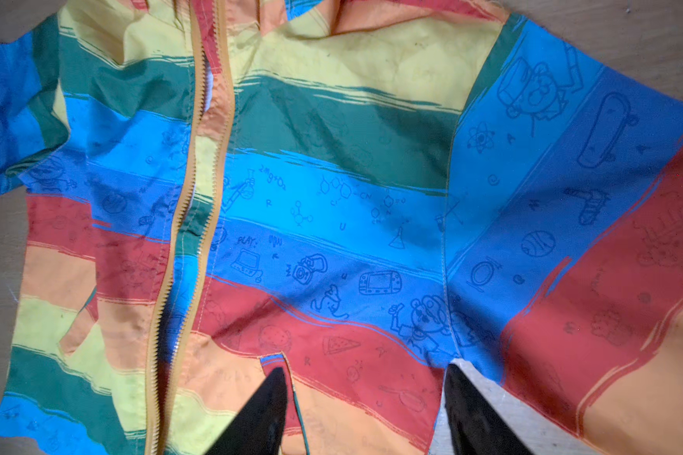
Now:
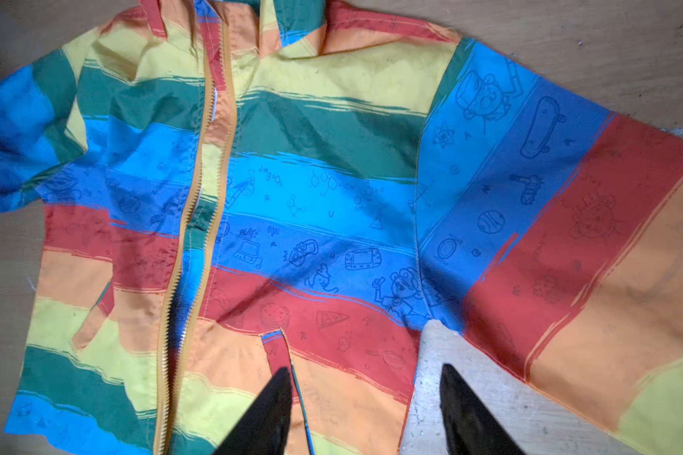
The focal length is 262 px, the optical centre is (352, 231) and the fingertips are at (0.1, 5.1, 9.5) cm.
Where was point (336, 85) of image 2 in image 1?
[352, 72]
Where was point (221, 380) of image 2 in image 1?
[216, 402]
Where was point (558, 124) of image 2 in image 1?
[628, 127]
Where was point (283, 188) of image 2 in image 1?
[287, 193]
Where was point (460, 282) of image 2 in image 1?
[497, 314]
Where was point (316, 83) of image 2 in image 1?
[328, 68]
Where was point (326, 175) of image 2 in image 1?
[338, 181]
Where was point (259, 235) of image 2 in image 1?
[259, 245]
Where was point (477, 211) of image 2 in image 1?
[522, 231]
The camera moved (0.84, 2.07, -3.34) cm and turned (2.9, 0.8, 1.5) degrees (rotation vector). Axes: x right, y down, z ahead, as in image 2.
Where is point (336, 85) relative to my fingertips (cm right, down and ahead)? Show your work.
Match in image 1: (352, 72)
Lens distortion: small
With the camera's turn undone = (352, 72) rotated by (-2.9, -0.8, -1.5) degrees = (345, 90)
Disparity in x = 345 - 336 = 9 px, too small to triangulate
Estimated depth ≈ 23.4 cm
Right of the camera ≈ -1.4 cm
Down from the camera ≈ -12.2 cm
From the fingertips = (right, down, depth) - fingertips = (-1.4, -12.2, 23.4) - (0.1, 5.1, 9.5) = (-1.5, -17.3, 13.9) cm
If I closed now, would that point be between the fingertips? no
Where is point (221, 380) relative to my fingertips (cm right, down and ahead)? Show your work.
Match in image 1: (216, 402)
Lens distortion: small
With the camera's turn undone = (216, 402) rotated by (-2.9, -0.8, -1.5) degrees = (211, 427)
Disparity in y = 427 - 380 = 47 px
Pixels from centre = 427 - 231 = 196 px
Depth = (focal length × move down - pixels from centre × move ahead) / disparity = (262 × 2.07 - 196 × (-3.34)) / 47 = (542.34 - (-654.64)) / 47 = 1196.98 / 47 = 25.5 cm
Right of the camera ≈ -12.7 cm
Down from the camera ≈ 13.5 cm
From the fingertips = (right, down, depth) - fingertips = (-12.7, 13.5, 25.5) - (0.1, 5.1, 9.5) = (-12.8, 8.4, 16.0) cm
If I closed now, would that point be between the fingertips? no
